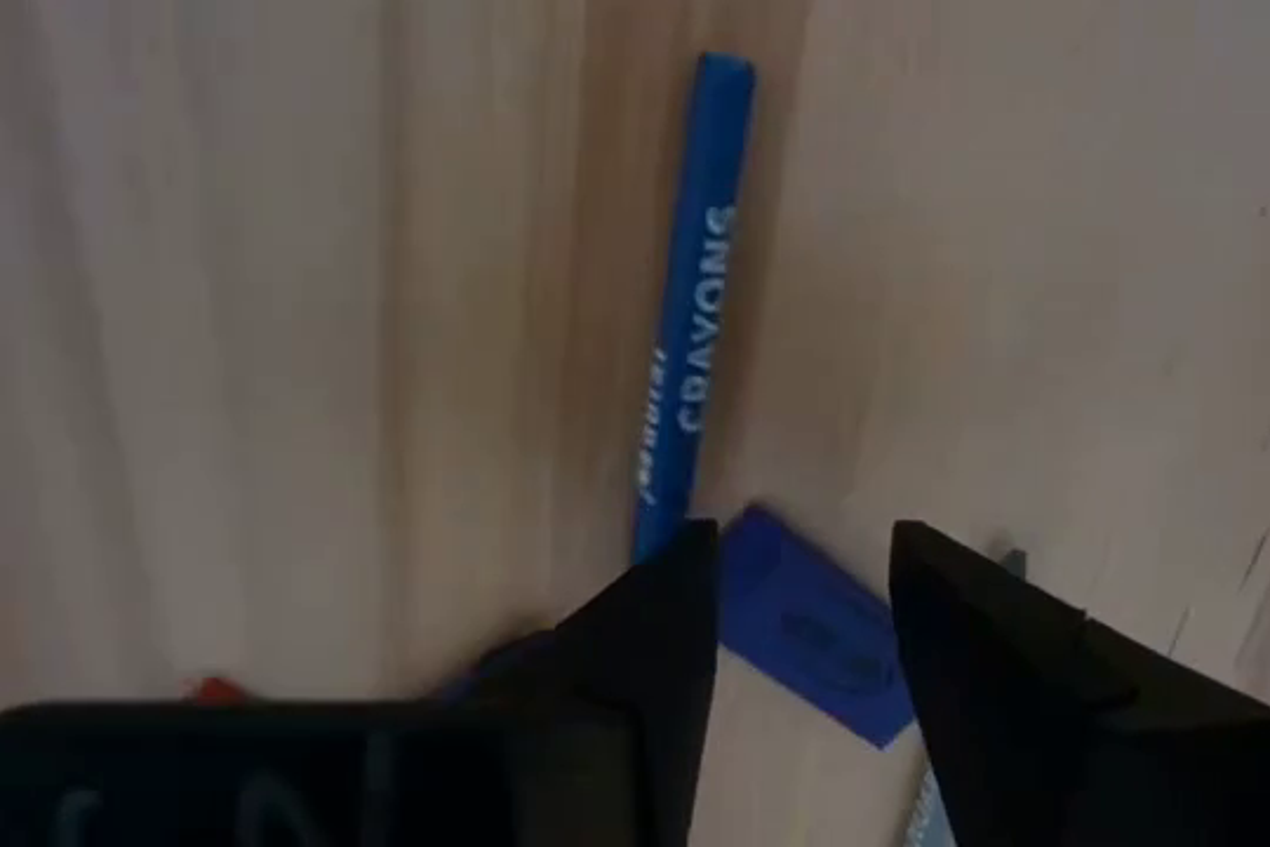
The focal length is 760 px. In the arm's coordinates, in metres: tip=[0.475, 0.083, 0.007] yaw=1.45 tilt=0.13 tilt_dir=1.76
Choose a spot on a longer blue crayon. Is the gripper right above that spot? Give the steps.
Longer blue crayon: pixel (692, 318)
Where the gripper would land: (805, 534)
Gap right in the picture ≈ -0.016 m
Gap up in the picture ≈ 0.035 m
Picture right, in the arm's axes = (cos(yaw), sin(yaw)) = (cos(1.45), sin(1.45)) = (0.121, 0.993)
Picture up, in the arm's axes = (-sin(yaw), cos(yaw)) = (-0.993, 0.121)
Move = gap right · picture right + gap up · picture up = -0.016 · (0.121, 0.993) + 0.035 · (-0.993, 0.121) = (-0.037, -0.012) m
Target = tip + move = (0.475, 0.083) + (-0.037, -0.012) = (0.438, 0.071) m
Length of the move = √((-0.037)² + (-0.012)²) = 0.039 m
Lined up (within 0.02 m)? 0.039 ≥ 0.02, so no
